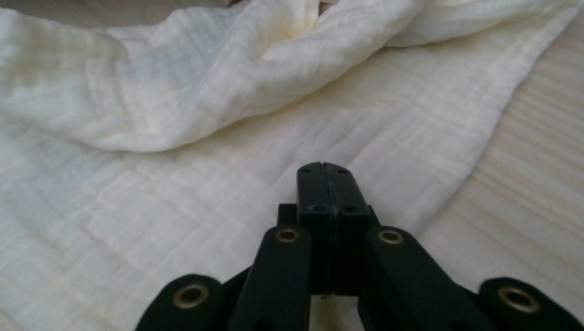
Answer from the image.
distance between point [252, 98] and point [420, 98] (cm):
7.7
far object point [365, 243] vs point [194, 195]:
point [194, 195]
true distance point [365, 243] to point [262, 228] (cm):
4.9
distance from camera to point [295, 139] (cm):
12.7
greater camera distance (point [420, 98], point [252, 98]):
point [420, 98]
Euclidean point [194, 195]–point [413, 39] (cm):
12.6
